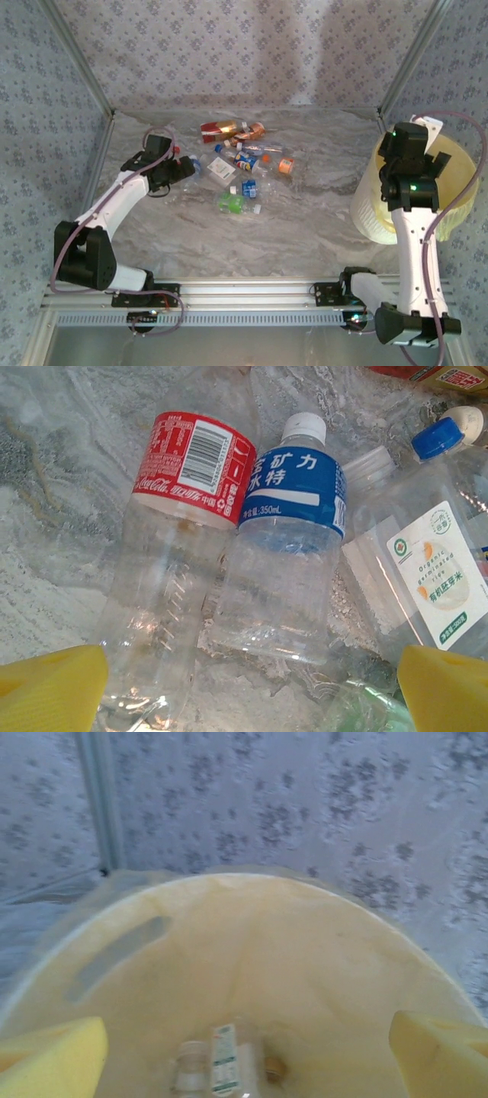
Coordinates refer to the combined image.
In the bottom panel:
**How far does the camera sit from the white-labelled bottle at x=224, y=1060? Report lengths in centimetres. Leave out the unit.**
33.1

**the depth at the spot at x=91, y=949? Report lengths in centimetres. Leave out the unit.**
17.2

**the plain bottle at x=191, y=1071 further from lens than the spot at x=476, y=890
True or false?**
True.

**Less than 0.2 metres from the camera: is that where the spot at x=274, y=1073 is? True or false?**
False.

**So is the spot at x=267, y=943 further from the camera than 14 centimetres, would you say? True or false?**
True.

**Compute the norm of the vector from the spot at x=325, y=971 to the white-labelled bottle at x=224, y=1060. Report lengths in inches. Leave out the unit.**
6.4

